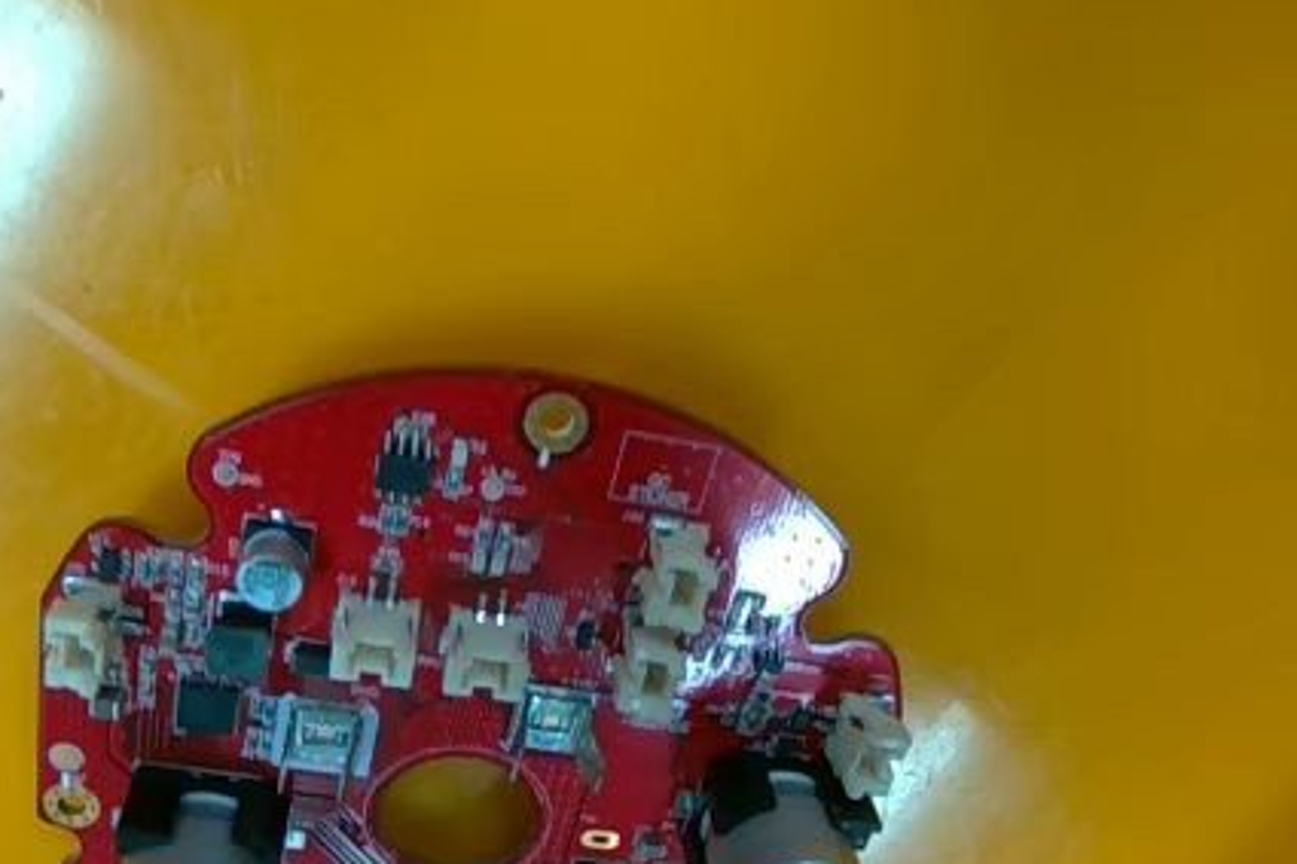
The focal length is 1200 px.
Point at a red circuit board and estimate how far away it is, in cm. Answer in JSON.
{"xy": [486, 523], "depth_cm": 11.8}
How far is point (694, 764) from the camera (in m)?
0.134
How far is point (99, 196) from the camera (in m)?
0.116
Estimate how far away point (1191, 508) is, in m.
0.139
